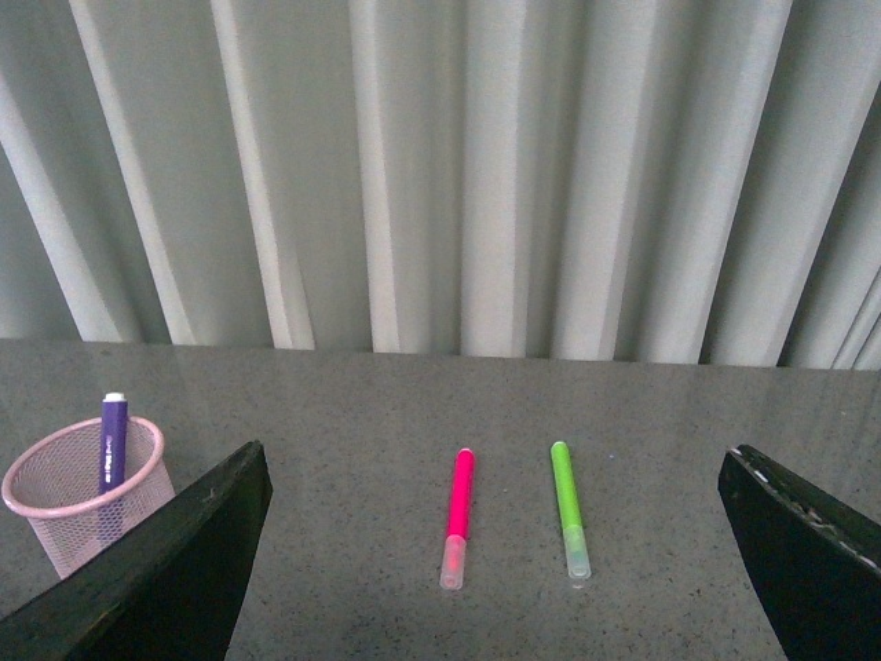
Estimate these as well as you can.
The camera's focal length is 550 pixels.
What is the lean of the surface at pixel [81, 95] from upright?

0 degrees

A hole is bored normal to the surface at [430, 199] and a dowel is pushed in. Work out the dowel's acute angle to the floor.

2 degrees

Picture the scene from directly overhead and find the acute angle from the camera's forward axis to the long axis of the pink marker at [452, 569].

7 degrees

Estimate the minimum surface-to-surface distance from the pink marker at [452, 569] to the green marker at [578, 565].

67 mm

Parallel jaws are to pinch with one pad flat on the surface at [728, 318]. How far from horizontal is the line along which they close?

2 degrees

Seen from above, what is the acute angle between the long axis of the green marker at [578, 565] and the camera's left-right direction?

86 degrees

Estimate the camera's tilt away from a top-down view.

62 degrees

